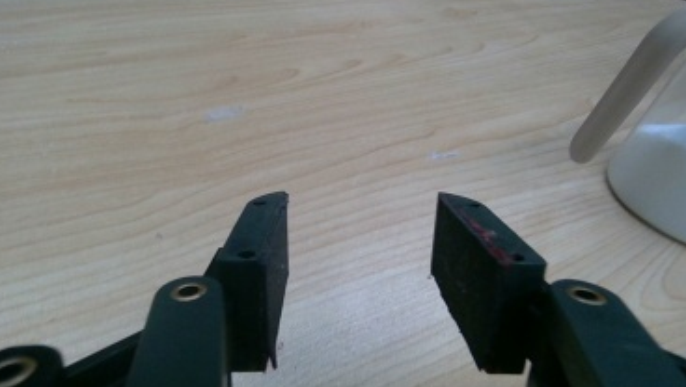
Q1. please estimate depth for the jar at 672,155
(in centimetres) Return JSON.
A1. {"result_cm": 18.8}

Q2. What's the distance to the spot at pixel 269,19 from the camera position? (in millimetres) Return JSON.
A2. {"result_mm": 335}

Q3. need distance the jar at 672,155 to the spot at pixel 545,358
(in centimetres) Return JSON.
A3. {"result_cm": 16.9}

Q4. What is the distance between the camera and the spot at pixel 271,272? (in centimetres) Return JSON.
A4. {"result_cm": 7.9}

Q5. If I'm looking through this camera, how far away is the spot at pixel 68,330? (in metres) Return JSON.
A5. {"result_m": 0.131}

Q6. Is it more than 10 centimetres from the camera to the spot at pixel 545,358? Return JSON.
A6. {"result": false}

